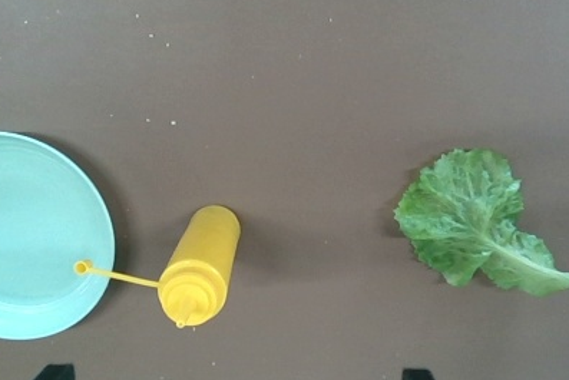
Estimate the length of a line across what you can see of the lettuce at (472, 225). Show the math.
True size ~ 14.0 cm
Edge pixels: (433, 163), (513, 289)
Apparent size = sqrt((513 - 433)**2 + (289 - 163)**2) = 149 px
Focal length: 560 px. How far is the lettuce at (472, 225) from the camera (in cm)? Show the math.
Depth = focal length * true size / apparent size = 560 * 14.0 / 149 = 52.6 cm
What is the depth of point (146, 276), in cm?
53.0
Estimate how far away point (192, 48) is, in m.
0.48
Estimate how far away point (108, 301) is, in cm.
53.8
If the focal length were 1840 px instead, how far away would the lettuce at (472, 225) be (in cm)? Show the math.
Depth = focal length * true size / apparent size = 1840 * 14.0 / 149 = 172.9 cm
